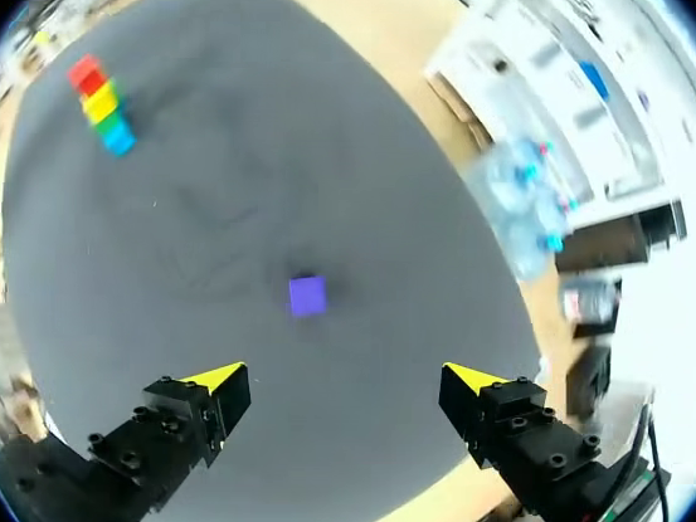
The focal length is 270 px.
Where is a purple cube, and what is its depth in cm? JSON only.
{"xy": [306, 294], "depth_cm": 21.9}
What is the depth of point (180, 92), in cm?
22.7
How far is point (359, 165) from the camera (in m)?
0.273
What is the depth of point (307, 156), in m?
0.260
